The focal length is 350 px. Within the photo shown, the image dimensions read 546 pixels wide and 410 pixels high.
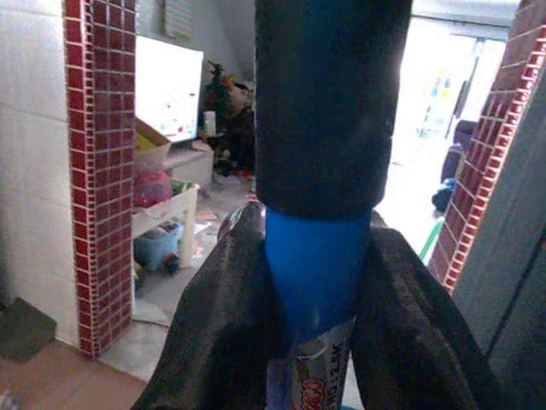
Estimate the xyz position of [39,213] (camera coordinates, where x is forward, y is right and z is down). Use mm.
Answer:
(919, -622, 34)

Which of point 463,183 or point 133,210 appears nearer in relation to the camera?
point 463,183

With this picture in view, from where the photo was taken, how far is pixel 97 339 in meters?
0.983

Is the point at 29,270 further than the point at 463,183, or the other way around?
the point at 29,270

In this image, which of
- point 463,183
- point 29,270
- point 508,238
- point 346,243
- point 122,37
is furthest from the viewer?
point 29,270

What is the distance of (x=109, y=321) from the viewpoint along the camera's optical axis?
40.07 inches

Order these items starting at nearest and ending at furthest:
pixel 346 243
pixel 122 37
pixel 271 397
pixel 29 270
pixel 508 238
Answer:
pixel 346 243, pixel 271 397, pixel 508 238, pixel 122 37, pixel 29 270

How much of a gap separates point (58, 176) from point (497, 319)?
1015 mm

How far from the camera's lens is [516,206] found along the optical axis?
587 mm

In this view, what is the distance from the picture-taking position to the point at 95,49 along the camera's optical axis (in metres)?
0.758

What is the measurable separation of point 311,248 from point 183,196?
131.5cm

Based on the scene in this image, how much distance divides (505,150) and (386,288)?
64.3cm

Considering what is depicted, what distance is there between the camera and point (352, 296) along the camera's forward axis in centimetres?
7.1

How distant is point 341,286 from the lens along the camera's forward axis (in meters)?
0.068

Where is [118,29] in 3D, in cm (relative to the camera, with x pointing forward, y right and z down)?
(80.2, -36.0, -39.6)

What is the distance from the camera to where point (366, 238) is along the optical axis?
67 millimetres

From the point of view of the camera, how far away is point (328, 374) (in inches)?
3.00

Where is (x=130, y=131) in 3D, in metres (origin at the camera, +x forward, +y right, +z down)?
(0.931, -0.383, -0.184)

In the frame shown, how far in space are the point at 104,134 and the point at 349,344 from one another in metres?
0.891

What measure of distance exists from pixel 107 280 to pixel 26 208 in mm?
288

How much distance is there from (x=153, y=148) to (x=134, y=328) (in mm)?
666

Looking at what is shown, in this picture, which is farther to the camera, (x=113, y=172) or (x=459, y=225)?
(x=113, y=172)

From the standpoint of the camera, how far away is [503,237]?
0.603 m
